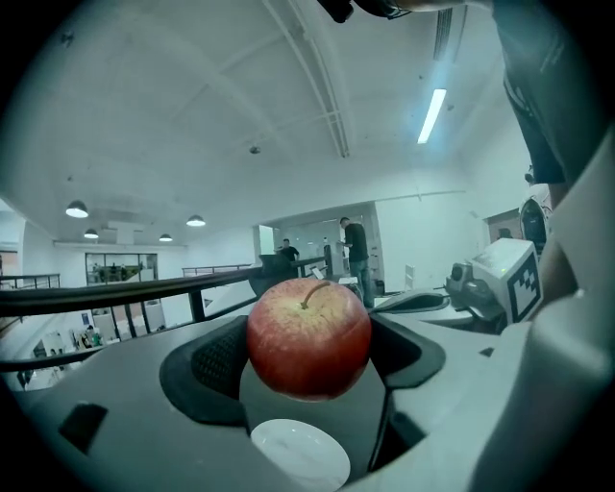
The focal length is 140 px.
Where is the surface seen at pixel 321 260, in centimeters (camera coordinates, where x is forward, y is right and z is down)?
(270.5, 25.0, 29.9)

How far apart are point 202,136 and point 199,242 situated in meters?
4.259

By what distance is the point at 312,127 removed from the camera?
94.19 inches

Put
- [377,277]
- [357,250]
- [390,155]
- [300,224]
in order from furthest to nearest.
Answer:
1. [300,224]
2. [377,277]
3. [390,155]
4. [357,250]

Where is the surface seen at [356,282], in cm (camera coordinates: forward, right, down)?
(142.5, 50.2, 39.1)

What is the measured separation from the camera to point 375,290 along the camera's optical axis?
10.212 ft

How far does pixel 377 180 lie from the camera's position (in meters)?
2.946

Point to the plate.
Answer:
(300, 455)

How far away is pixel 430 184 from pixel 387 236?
1.590 m

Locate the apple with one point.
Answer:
(308, 336)

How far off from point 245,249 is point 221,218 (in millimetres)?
1328

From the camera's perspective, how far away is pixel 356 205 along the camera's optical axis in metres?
3.231

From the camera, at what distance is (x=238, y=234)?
4.413 meters

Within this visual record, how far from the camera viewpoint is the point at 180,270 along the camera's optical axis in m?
4.791

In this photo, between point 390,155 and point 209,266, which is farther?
point 209,266

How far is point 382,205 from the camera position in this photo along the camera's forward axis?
9.699 ft

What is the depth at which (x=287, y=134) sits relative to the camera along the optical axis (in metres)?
2.529

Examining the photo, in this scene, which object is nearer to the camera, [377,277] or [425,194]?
[425,194]

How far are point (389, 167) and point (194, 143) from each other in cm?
425.9
